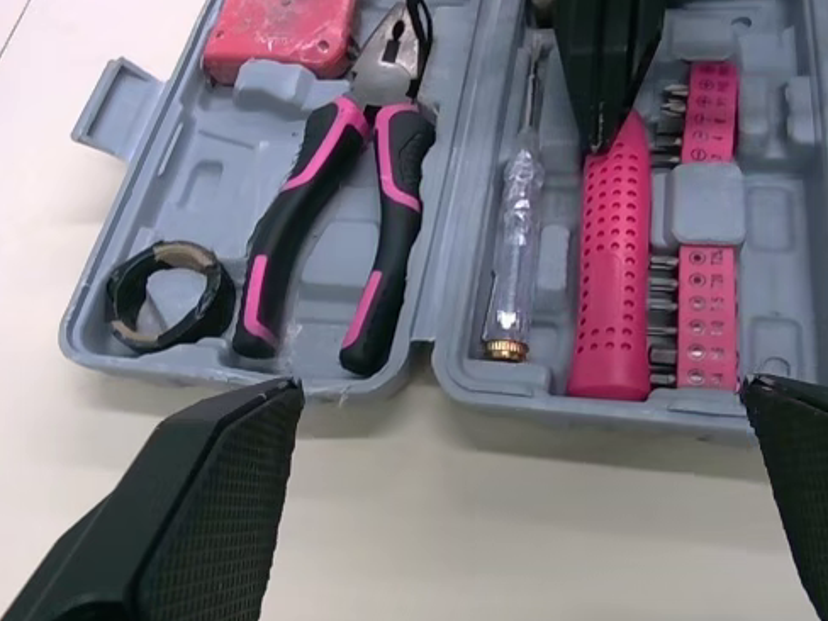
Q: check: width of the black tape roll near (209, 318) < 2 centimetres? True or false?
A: False
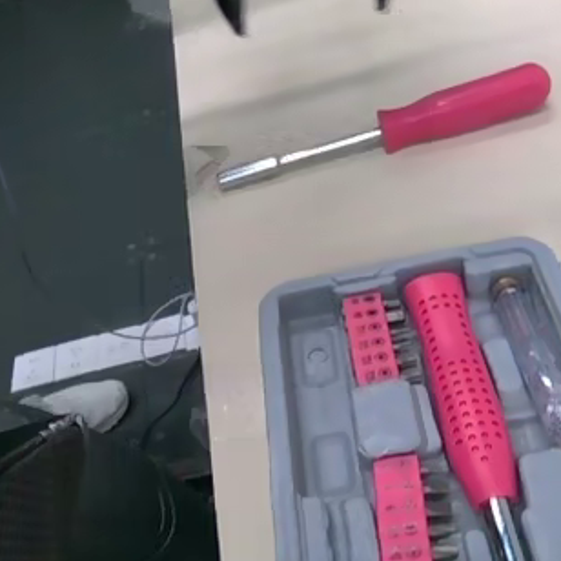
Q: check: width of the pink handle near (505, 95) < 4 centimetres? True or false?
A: True
